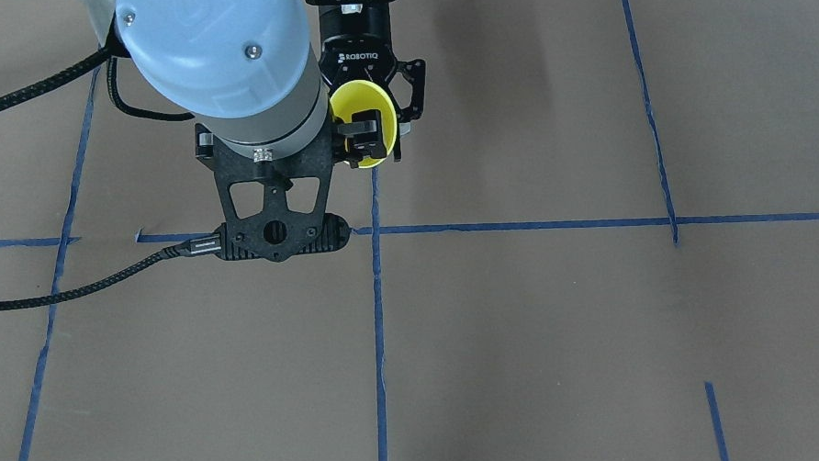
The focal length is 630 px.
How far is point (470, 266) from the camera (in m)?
0.82
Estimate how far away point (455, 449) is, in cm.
73.2
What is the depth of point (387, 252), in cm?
82.3
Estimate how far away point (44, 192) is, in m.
0.84
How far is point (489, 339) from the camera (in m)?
0.78
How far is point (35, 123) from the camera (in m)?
0.88
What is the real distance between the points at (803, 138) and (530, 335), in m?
0.51
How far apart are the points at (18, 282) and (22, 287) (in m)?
0.009
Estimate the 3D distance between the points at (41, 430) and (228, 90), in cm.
66.7
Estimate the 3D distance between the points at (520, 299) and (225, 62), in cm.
62.5
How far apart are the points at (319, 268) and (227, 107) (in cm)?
55.2
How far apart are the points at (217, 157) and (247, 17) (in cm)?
24.6
